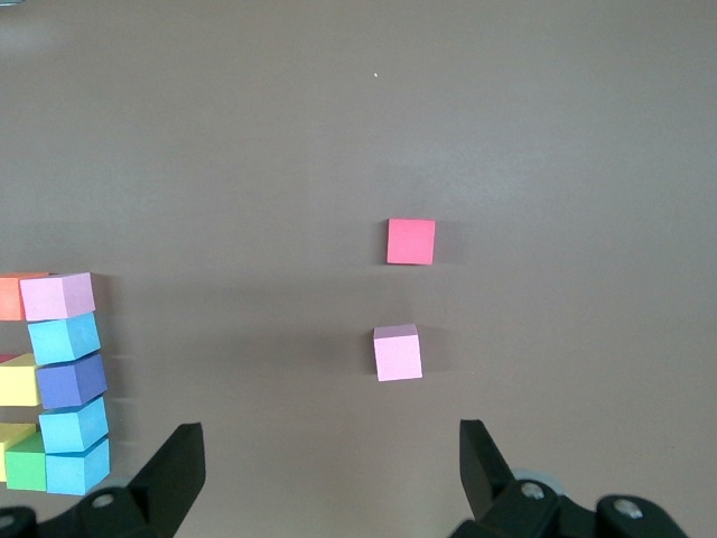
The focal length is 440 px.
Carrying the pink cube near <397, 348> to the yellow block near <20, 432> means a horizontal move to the left in the frame.
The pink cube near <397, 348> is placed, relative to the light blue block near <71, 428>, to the right in this shot.
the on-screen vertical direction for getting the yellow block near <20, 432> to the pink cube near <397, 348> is up
